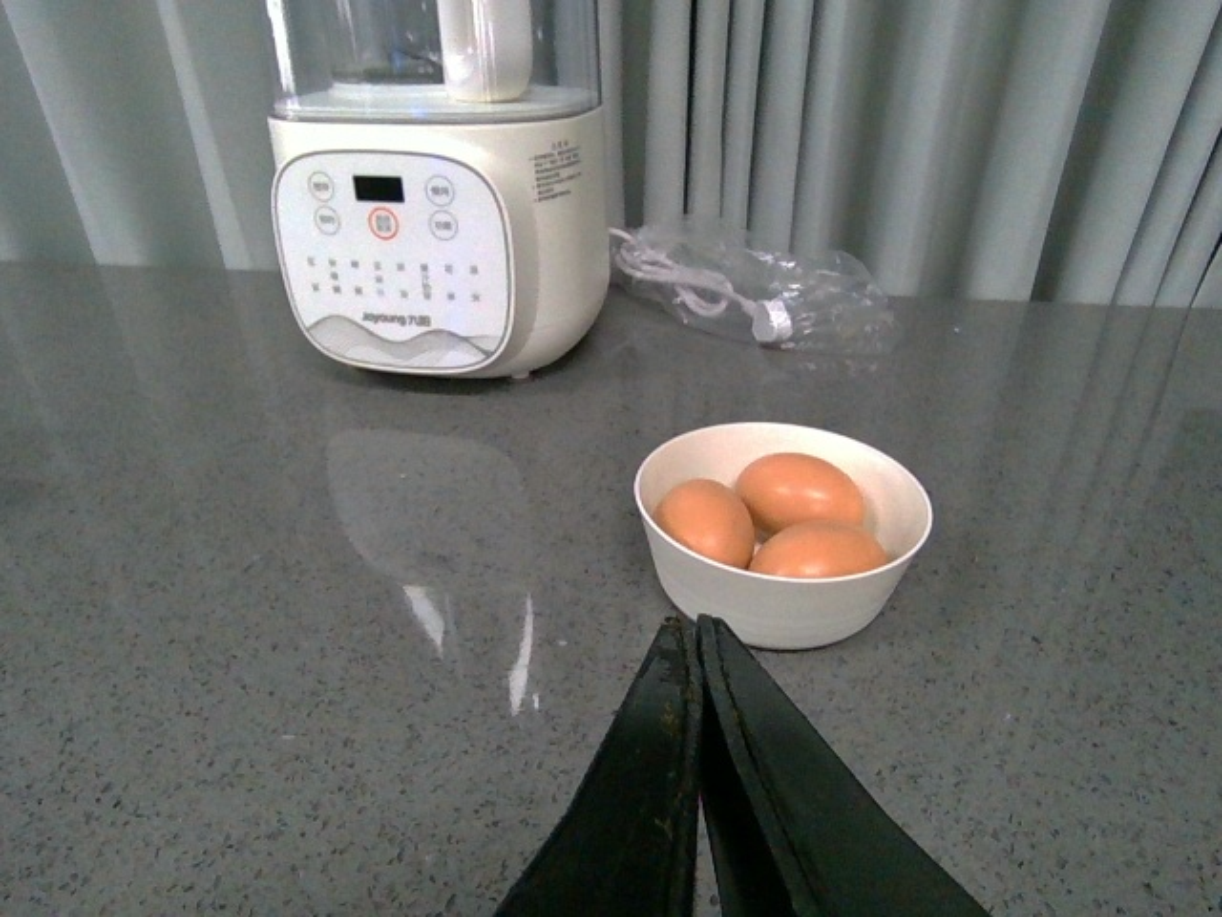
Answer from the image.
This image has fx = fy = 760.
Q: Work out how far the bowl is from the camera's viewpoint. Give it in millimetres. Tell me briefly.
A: I'd say 274 millimetres.
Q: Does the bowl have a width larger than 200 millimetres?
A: no
